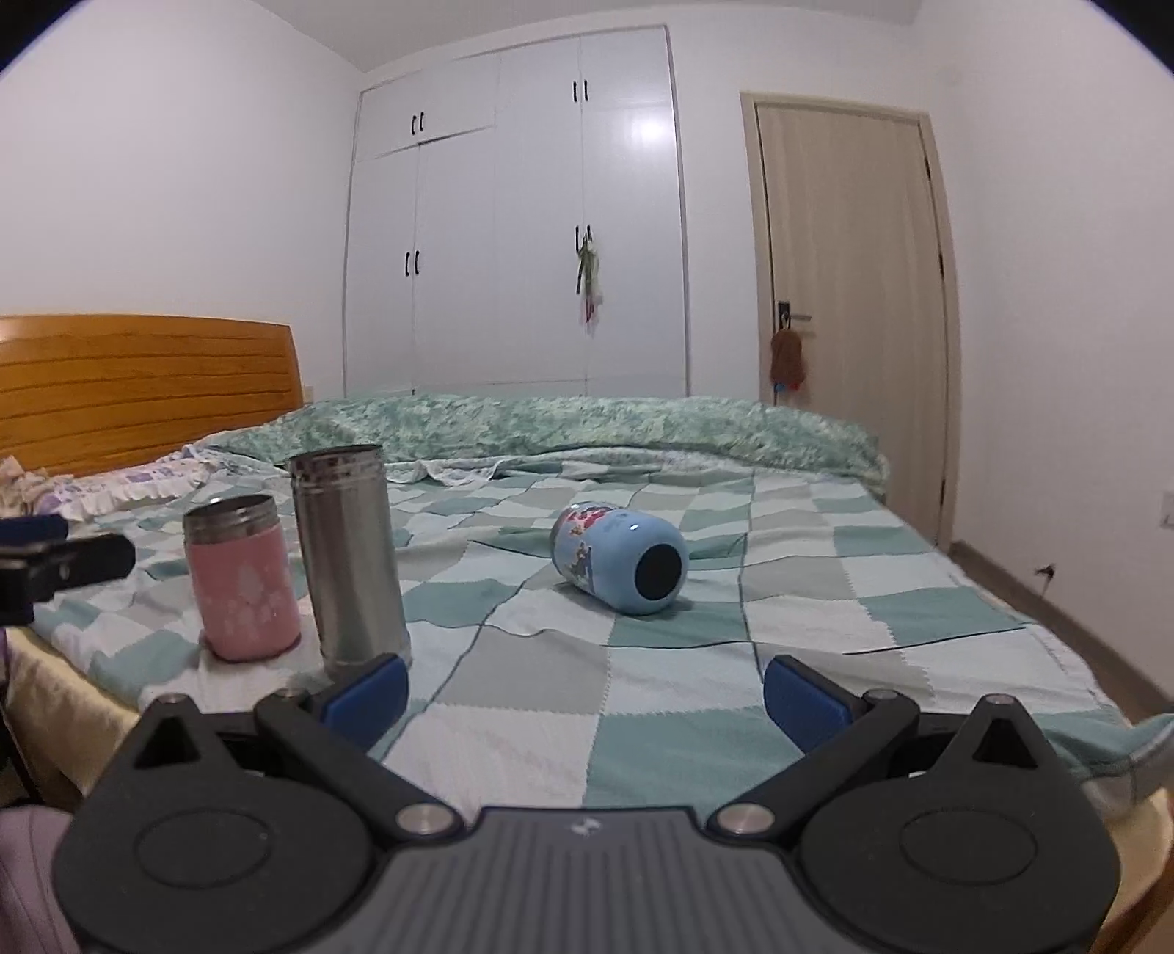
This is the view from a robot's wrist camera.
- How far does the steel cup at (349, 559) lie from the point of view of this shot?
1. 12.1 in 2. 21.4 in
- 1
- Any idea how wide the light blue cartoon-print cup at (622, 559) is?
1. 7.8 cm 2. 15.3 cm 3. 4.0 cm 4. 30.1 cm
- 1
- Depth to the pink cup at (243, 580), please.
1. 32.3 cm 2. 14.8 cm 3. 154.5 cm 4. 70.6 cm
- 1
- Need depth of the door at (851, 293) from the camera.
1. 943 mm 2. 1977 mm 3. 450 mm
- 2
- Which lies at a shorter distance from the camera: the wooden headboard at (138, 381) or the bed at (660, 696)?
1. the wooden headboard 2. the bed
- 2
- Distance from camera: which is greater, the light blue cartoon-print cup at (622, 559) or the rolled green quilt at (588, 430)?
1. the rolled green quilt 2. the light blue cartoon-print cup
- 1
